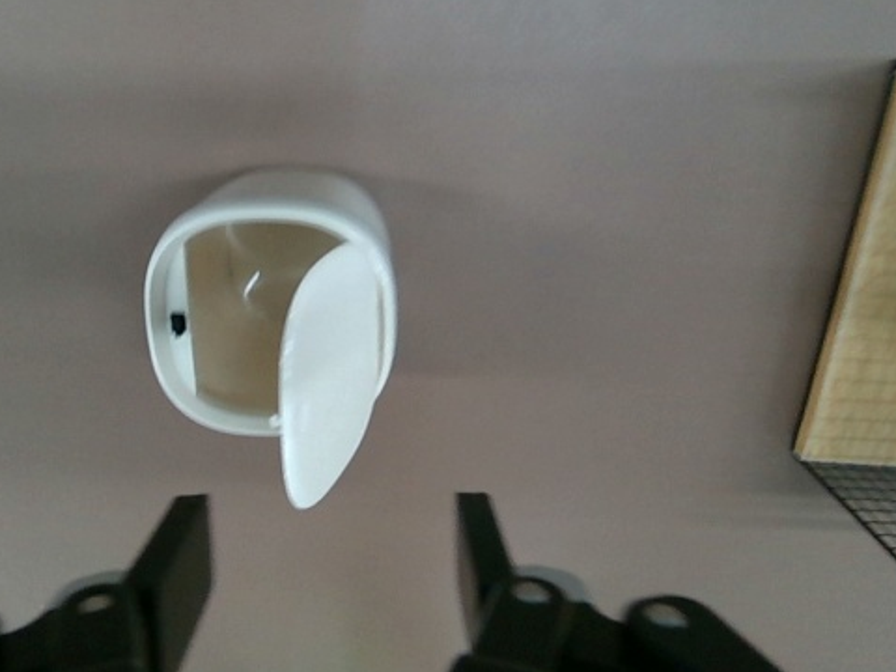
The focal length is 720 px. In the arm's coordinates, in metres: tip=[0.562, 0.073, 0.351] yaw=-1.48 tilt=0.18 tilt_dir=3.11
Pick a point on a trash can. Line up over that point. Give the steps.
Trash can: pixel (269, 305)
Spot straight below the gripper: (374, 232)
Error right in the image ≈ -0.077 m
Error up in the image ≈ -0.076 m
Image right, in the arm's axes = (cos(yaw), sin(yaw)) = (cos(-1.48), sin(-1.48)) = (0.091, -0.996)
Image up, in the arm's axes = (-sin(yaw), cos(yaw)) = (0.996, 0.091)
Move = error right * image right + error up * image up = -0.077 * (0.091, -0.996) + (-0.076) * (0.996, 0.091) = (-0.083, 0.070) m
New position = tip + move = (0.562, 0.073) + (-0.083, 0.070) = (0.479, 0.143) m
Length of the move = sqrt((-0.083)^2 + 0.070^2) = 0.109 m
Lined up before moving (within 0.02 m)? 0.109 >= 0.02, so no
